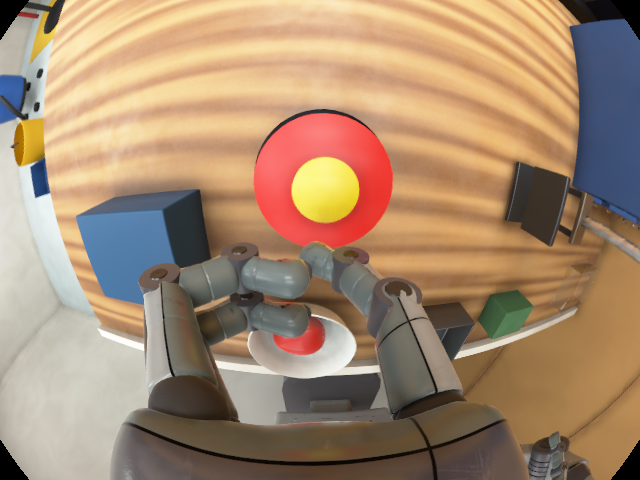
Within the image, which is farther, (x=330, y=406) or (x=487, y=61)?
(x=330, y=406)

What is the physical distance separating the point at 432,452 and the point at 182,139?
298mm

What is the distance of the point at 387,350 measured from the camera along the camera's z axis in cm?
6.2

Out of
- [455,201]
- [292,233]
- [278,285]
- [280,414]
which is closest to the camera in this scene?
[278,285]

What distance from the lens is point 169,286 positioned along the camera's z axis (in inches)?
2.42

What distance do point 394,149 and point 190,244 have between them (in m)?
0.245

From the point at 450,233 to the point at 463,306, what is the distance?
159 mm

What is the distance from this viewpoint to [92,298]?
315mm

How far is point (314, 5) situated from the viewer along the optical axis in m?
0.151

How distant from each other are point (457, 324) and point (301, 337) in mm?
227

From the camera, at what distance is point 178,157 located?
8.64 inches

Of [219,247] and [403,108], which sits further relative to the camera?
[219,247]

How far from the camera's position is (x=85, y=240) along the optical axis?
17.3 centimetres

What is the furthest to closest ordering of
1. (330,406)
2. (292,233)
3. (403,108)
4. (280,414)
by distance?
(330,406), (280,414), (403,108), (292,233)

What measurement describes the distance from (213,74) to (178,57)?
0.060 metres

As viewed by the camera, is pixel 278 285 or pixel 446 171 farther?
pixel 446 171

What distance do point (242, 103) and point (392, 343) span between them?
24.6 centimetres

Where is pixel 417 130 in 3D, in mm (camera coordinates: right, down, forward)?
(108, -122, 216)

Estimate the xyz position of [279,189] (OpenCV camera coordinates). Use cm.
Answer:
(-2.6, -3.2, 14.2)

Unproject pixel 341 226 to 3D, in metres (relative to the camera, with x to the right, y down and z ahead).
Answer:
(0.015, -0.009, 0.154)

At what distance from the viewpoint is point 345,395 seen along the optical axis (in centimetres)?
63.0

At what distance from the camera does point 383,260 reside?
0.934 feet

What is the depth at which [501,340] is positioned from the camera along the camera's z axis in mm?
372
